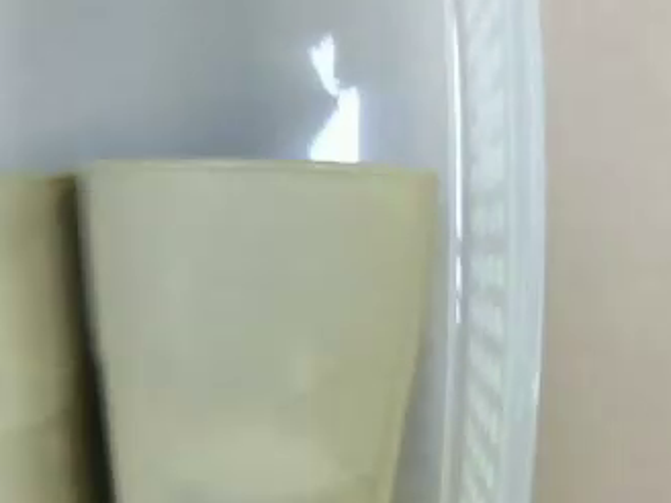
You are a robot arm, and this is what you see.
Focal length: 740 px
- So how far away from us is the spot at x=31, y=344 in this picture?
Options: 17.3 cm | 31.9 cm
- 17.3 cm
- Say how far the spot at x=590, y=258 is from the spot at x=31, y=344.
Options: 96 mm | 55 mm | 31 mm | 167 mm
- 167 mm
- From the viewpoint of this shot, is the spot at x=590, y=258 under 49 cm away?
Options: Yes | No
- Yes
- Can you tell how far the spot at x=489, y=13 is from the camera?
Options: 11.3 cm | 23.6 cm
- 23.6 cm
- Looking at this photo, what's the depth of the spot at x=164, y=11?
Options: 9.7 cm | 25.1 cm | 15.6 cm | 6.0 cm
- 25.1 cm
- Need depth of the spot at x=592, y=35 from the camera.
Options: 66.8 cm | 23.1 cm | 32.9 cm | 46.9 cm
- 23.1 cm
